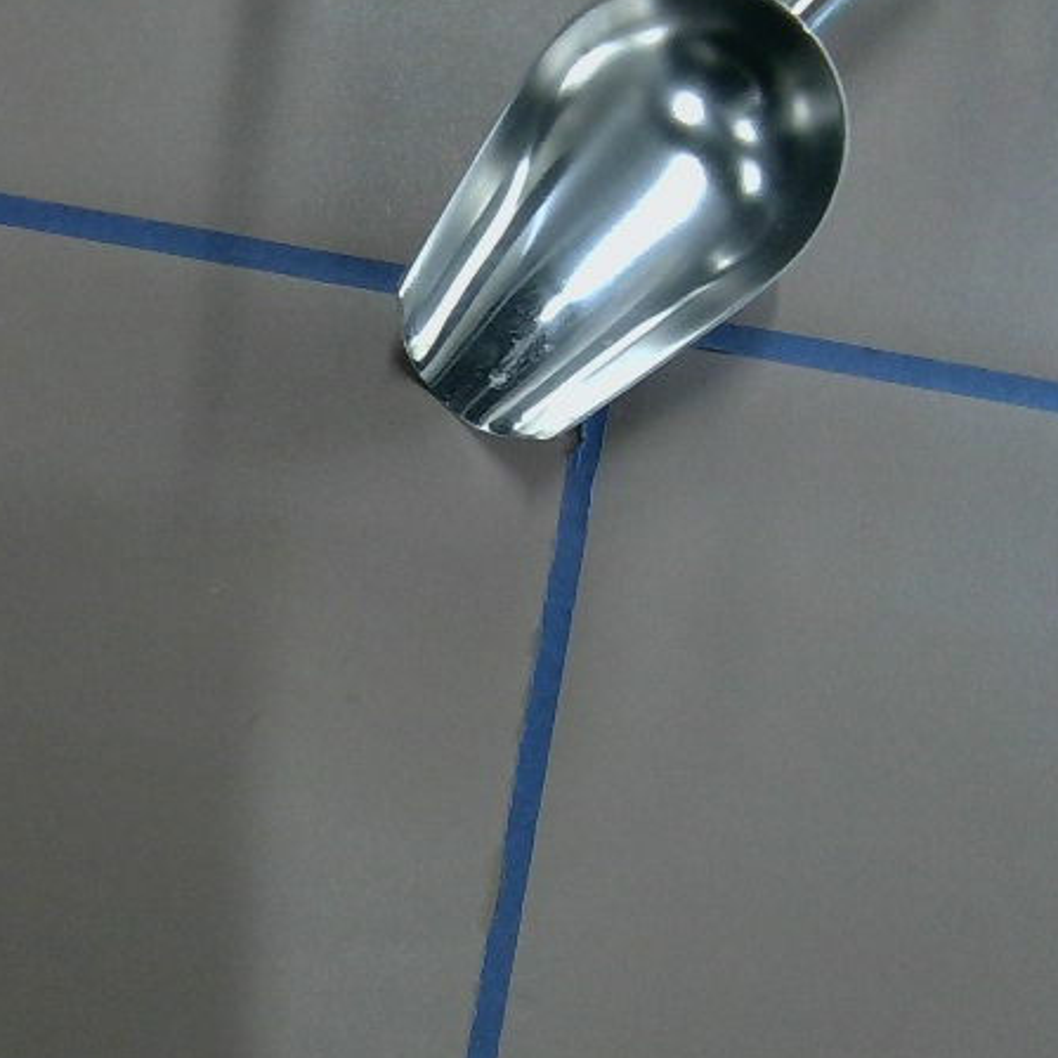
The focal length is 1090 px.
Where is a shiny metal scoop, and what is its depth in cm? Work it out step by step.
Location: (657, 171)
Opposite edges: (512, 99), (781, 271)
Apparent size = √((781 − 512)² + (271 − 99)²) = 319 px
True size ≈ 9.7 cm
Distance from the camera = focal length × true size ÷ apparent size = 1090 × 9.7 ÷ 319 = 33.1 cm
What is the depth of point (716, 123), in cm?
33.5
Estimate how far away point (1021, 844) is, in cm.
37.0
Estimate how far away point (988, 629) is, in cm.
36.9
